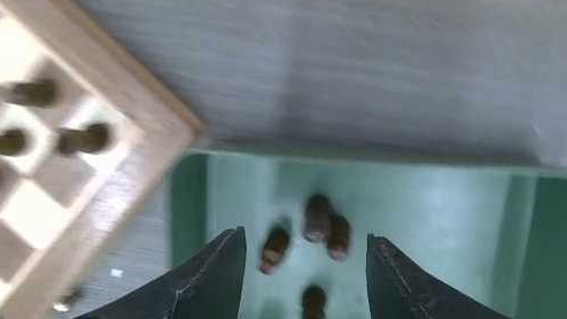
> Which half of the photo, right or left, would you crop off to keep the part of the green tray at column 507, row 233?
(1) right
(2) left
2
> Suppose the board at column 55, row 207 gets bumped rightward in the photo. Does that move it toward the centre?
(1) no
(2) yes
2
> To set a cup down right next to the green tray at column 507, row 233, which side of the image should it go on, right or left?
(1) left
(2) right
2
